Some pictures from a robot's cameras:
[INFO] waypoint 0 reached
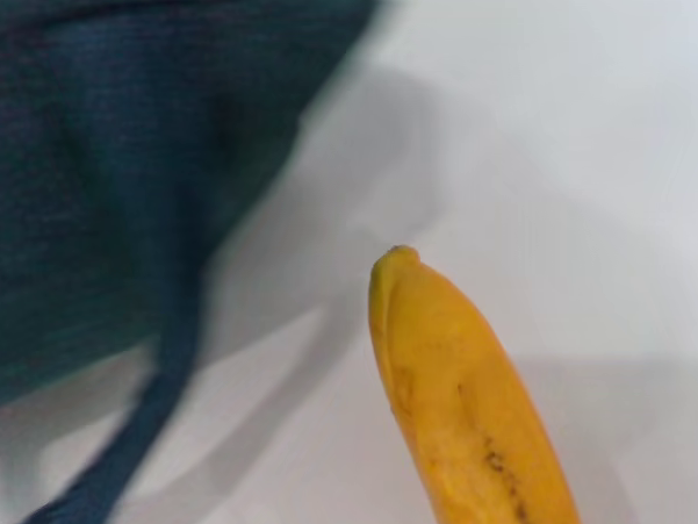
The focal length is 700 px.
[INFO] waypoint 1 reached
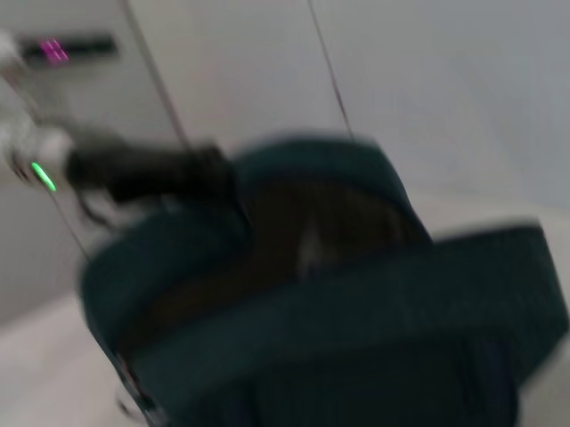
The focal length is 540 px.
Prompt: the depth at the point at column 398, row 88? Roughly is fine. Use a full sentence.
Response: Measured from the camera, the point at column 398, row 88 is 66 cm away.

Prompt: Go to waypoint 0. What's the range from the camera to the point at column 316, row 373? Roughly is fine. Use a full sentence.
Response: The z-distance from the camera to the point at column 316, row 373 is 25 cm.

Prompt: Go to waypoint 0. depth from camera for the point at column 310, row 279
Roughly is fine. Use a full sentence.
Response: The point at column 310, row 279 sits 27 cm from the camera.

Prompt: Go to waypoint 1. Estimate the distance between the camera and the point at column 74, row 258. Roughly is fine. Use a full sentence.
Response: The range from the camera to the point at column 74, row 258 is 151 cm.

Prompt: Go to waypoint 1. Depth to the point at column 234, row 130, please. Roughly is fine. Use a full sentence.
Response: The depth at the point at column 234, row 130 is 117 cm.

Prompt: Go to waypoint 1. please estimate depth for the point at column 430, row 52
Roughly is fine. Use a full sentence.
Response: The depth of the point at column 430, row 52 is 59 cm.

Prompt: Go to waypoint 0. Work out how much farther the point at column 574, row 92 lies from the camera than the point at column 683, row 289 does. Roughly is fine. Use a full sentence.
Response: Taking the point at column 683, row 289 as the reference, the point at column 574, row 92 is farther away by 4 cm.

